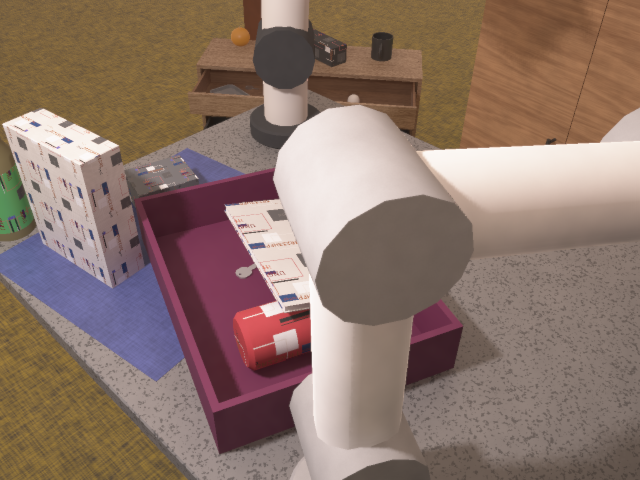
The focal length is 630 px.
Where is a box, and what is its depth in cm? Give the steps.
Location: (77, 194)
Edges: (53, 114), (112, 288)
Span in the image = √((112 - 53)² + (288 - 114)²) = 184 px
True span ≈ 24.6 cm
Distance from the camera = focal length · true span / span in the image = 630 · 24.6 / 184 = 84.2 cm
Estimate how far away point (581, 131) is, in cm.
154.2
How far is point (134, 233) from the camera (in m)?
0.87
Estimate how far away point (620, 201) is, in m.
0.41
